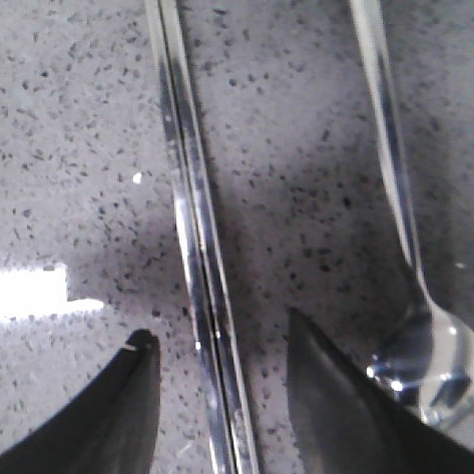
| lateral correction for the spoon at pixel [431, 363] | Right. |
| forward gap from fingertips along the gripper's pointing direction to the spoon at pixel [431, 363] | 3 cm. |
